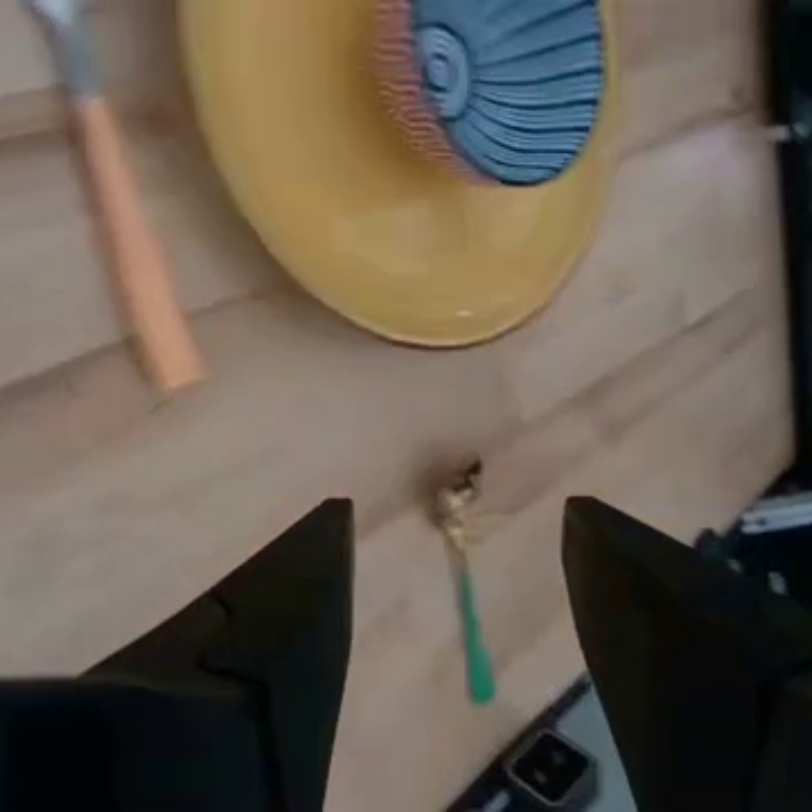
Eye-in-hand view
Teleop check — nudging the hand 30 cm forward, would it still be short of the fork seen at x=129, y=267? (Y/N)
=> N
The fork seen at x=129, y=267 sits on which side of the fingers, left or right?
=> Left
